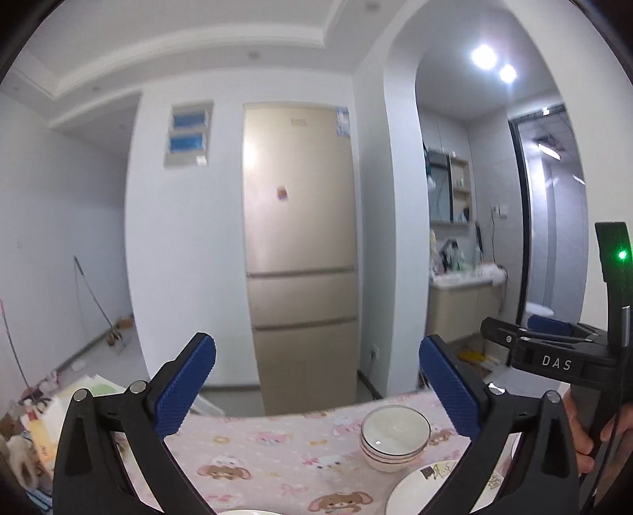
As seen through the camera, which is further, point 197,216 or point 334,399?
point 197,216

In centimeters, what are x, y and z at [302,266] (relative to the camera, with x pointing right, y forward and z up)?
(-5.8, 109.9, -0.7)

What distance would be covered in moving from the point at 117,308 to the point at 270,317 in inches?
112.21

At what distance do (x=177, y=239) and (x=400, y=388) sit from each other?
179.9 centimetres

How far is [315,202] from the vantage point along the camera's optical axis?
1082 mm

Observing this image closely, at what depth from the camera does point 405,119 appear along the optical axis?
3.967 ft

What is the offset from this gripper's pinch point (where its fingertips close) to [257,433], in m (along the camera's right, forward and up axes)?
(-0.121, 0.282, -0.321)

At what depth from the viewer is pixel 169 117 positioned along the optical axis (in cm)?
130.1

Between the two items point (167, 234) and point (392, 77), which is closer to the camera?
point (392, 77)

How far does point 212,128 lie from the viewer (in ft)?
4.57

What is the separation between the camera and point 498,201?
5.386ft

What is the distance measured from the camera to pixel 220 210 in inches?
58.18

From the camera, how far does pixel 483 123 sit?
1.60m

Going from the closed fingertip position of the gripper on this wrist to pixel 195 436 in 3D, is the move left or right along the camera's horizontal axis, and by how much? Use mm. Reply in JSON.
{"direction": "left", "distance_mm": 251}

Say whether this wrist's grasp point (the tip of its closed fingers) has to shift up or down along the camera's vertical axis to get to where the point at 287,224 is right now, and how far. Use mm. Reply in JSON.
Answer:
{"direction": "up", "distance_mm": 214}

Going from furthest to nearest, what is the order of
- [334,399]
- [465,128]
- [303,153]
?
[465,128], [334,399], [303,153]

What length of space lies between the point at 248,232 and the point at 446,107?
6.806 feet

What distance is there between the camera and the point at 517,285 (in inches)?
58.89

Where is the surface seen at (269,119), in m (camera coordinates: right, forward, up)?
(-0.215, 0.994, 0.685)

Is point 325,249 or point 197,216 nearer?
point 325,249

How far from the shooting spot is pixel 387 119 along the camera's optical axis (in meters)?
1.20

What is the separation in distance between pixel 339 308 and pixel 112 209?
10.839 ft

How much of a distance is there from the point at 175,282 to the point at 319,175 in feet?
3.82

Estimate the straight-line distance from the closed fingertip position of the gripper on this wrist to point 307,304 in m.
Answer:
1.01

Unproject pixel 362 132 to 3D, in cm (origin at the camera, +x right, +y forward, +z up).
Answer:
(34.2, 153.1, 93.6)

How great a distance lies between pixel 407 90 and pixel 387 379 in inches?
73.46

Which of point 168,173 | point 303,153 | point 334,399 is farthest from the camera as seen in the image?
point 168,173
